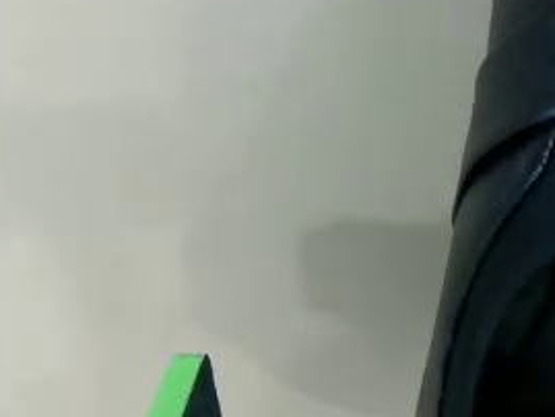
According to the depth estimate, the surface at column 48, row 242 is 24.1 cm from the camera.
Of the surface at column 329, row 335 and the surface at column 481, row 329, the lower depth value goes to the surface at column 481, row 329.
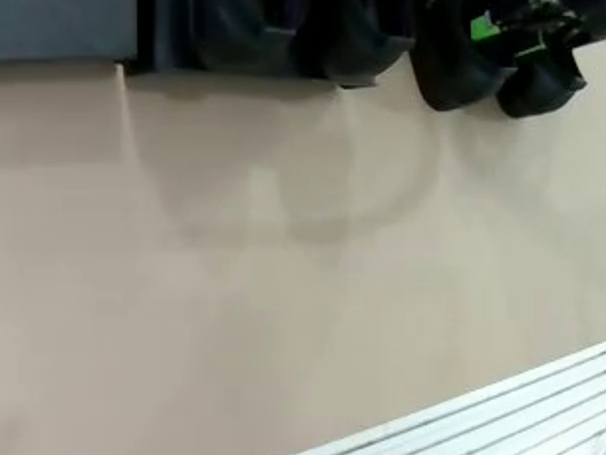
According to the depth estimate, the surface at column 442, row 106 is 76.6 cm from the camera.
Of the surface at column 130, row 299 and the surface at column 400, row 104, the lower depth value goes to the surface at column 130, row 299.
